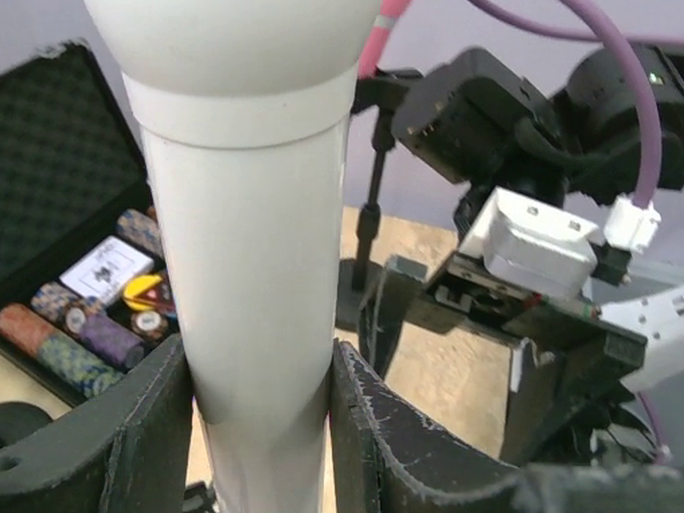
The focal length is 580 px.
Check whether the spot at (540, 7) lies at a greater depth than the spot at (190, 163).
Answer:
yes
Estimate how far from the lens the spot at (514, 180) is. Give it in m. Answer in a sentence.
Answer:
It's about 0.354 metres away.
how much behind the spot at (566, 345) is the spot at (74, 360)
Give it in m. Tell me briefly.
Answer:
Looks like 0.230 metres.
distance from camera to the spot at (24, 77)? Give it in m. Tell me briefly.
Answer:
Depth: 0.615 metres.
